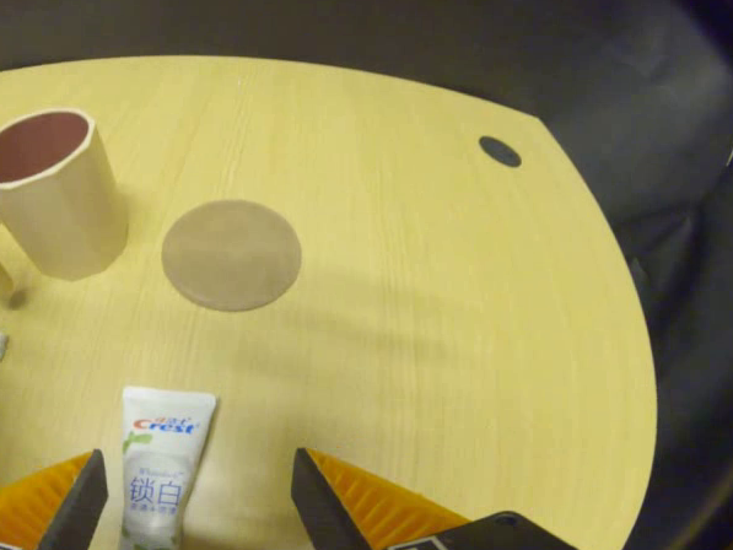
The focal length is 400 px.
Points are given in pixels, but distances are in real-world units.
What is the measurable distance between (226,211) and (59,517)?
0.224m

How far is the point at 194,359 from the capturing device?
18.8 centimetres

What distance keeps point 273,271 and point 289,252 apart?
20 mm

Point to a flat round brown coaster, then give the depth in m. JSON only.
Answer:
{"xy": [231, 254], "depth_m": 0.228}

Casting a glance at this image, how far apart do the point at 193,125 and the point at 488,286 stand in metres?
0.289

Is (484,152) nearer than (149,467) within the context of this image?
No

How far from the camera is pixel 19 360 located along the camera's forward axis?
150 millimetres

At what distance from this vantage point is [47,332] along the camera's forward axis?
0.544ft

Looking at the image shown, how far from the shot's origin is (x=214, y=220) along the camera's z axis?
0.239 meters

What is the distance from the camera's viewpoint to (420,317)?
247 mm

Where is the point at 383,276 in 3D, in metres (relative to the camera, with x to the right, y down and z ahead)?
(0.011, 0.001, 0.256)

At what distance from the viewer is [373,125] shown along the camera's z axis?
372 mm

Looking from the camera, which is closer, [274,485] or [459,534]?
[459,534]

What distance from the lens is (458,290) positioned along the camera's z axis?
0.269 metres

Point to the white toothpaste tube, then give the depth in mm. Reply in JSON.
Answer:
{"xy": [156, 502], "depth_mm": 127}

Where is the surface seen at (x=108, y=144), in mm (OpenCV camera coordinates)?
(-209, -136, 268)

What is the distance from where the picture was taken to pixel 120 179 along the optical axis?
0.246 meters

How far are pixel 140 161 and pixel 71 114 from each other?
0.112 m

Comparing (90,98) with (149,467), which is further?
(90,98)
